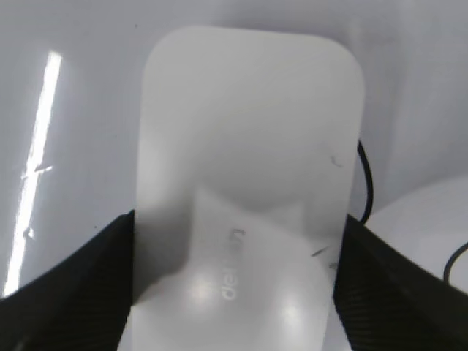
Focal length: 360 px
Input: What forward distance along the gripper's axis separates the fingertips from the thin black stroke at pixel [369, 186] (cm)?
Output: 1.1 centimeters
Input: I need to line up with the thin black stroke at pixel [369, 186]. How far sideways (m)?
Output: Right by 0.049 meters
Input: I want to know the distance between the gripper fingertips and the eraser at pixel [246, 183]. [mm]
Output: 30 millimeters
